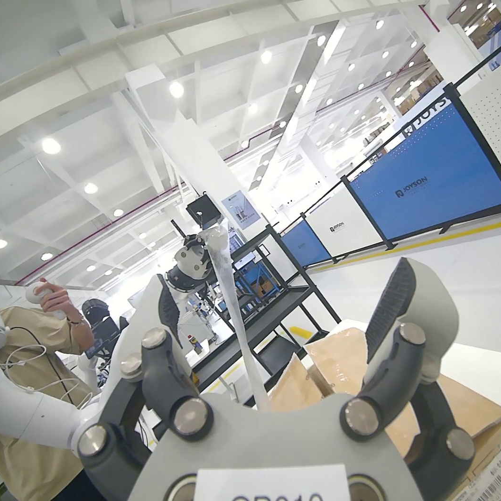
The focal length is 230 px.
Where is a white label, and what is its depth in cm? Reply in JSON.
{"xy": [324, 482], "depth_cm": 5.2}
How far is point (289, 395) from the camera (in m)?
0.429
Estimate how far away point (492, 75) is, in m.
1.394
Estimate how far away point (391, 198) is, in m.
2.560
